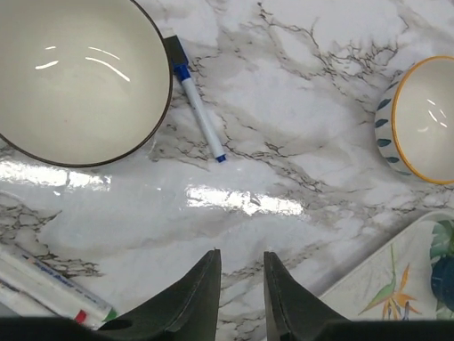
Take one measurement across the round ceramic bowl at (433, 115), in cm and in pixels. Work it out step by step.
True size ≈ 10.8 cm
Opposite edges: (433, 57), (433, 182)
Size in the image = 182 - 57 = 125 px
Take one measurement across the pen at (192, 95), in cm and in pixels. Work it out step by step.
True size ≈ 11.4 cm
Opposite edges: (166, 29), (219, 162)
Size in the image = √((219 - 166)² + (162 - 29)²) = 143 px
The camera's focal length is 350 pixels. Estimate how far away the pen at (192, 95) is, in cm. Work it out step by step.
Distance = focal length · true size / size in the image = 350 · 11.4 / 143 = 27.9 cm
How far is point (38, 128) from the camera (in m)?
0.233
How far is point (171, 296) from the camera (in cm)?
9.6
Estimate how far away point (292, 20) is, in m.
0.311
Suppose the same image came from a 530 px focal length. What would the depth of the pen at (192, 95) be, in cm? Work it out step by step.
Distance = focal length · true size / size in the image = 530 · 11.4 / 143 = 42.3 cm
